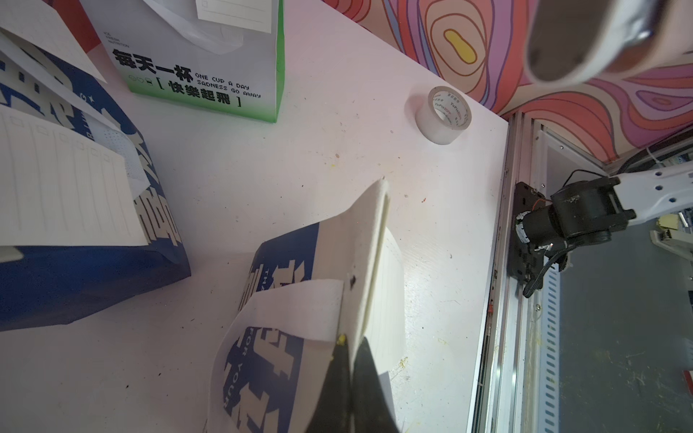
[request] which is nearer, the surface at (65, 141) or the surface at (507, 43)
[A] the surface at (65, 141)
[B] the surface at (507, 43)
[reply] [A]
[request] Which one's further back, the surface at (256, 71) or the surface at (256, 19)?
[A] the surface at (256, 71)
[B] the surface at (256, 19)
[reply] [A]
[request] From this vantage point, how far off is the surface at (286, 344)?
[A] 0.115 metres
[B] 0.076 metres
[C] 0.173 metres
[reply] [A]
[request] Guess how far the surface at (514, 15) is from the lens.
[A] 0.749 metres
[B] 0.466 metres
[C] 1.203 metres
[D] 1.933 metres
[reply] [B]
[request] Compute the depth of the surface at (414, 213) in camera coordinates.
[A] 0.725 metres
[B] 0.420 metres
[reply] [B]
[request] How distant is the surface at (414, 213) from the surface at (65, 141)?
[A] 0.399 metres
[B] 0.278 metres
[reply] [A]
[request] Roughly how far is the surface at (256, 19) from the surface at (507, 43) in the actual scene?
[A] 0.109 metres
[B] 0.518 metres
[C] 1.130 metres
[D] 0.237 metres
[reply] [B]
